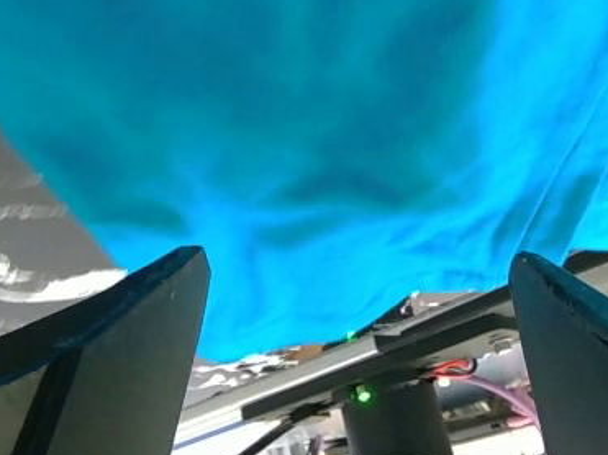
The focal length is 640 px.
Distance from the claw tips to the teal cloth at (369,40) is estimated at 6.0 centimetres.
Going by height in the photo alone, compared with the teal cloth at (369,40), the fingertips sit lower.
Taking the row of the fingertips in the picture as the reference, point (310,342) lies below it.
